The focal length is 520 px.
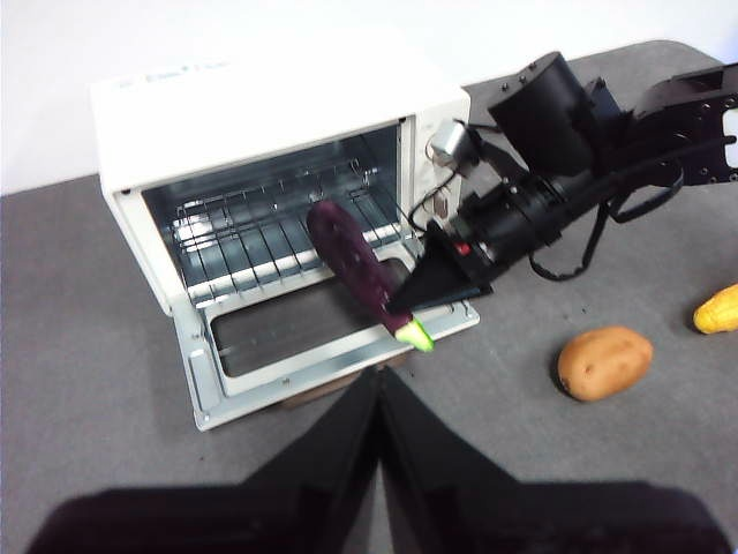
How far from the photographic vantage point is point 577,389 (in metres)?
0.50

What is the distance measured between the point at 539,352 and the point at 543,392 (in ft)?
0.16

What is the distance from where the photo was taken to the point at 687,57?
1.01m

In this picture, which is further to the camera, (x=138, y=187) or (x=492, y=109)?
(x=138, y=187)

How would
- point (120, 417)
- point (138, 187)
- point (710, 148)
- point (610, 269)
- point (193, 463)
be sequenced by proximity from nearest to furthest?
point (710, 148) → point (138, 187) → point (193, 463) → point (120, 417) → point (610, 269)

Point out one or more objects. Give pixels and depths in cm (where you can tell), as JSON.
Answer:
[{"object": "eggplant", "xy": [352, 263], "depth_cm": 50.6}, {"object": "wire rack", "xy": [271, 237]}]

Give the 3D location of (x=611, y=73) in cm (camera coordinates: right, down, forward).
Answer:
(43.2, -37.8, 97.4)

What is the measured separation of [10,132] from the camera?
2.386ft

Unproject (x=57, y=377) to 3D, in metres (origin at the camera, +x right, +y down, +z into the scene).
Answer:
(-0.341, 0.107, 0.559)

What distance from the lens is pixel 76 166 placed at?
79.7cm

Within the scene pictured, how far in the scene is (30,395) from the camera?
0.55 metres

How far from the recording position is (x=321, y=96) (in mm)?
535

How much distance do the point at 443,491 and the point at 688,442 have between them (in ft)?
1.73

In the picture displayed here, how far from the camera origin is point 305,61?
59.1cm

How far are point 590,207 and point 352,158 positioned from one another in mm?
390

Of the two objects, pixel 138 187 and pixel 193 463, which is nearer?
pixel 138 187

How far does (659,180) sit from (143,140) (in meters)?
0.44

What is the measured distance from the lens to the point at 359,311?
0.61 metres
